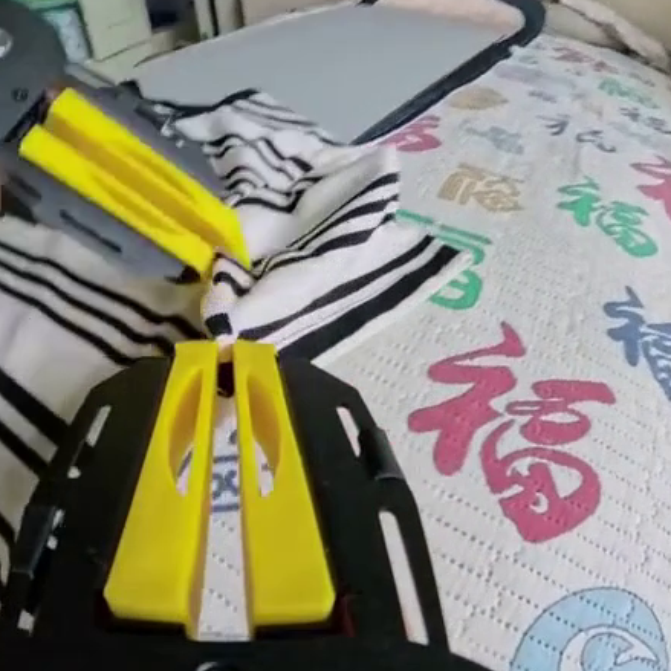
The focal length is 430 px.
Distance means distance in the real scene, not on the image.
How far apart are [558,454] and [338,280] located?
0.518ft

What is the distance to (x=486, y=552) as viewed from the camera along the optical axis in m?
0.178

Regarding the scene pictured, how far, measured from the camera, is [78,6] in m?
1.543

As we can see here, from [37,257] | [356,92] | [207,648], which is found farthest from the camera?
[356,92]

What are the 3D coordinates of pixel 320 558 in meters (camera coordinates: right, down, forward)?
(-0.001, 0.036, 0.065)

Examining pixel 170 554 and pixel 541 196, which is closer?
pixel 170 554

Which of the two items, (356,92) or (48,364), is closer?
(48,364)

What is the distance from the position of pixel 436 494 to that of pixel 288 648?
0.161m

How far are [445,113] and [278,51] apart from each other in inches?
13.45

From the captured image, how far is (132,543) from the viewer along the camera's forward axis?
0.060 metres

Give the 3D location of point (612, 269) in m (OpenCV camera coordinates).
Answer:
(0.220, -0.052, 0.309)

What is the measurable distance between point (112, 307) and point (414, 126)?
1.258 feet

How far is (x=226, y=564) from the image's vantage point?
0.166 meters

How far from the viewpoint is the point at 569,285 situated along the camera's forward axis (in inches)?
11.59

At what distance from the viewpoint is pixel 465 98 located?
1.775 ft

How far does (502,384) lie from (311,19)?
100.6cm

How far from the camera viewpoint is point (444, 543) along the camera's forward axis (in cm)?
18.0

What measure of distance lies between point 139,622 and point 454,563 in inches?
6.27

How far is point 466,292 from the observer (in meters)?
0.282

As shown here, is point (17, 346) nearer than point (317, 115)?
Yes

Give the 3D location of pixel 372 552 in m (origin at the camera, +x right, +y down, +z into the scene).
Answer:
(0.007, 0.036, 0.067)

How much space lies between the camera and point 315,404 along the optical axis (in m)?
0.097

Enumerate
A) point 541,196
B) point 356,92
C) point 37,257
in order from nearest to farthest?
point 37,257, point 541,196, point 356,92
